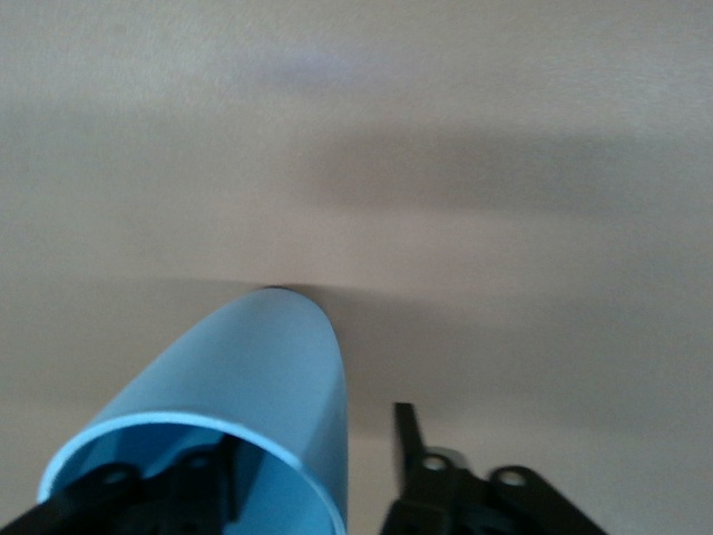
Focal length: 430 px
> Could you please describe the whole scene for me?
A light blue, cup-like object lies on its side on a plain greyish-beige surface, with its open end facing the camera. Two black gripper fingers reach in from the bottom edge, one of them at the object's opening and the other off to its right. Soft shadows fall across the surface, and the picture is slightly blurry.
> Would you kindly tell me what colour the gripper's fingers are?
They are black.
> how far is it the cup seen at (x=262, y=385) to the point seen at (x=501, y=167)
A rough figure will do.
Roughly 130 millimetres in a straight line.
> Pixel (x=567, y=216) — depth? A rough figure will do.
185 millimetres, roughly.
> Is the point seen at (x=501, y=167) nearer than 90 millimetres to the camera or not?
No.
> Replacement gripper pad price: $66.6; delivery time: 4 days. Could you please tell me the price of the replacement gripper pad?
The replacement gripper pad costs $66.6.
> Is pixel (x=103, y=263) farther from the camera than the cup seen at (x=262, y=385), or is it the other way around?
Pixel (x=103, y=263) lies farther out.
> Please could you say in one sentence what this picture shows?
It shows a black gripper with one finger at the opening of a light blue, cup-like object on a plain, pale surface.
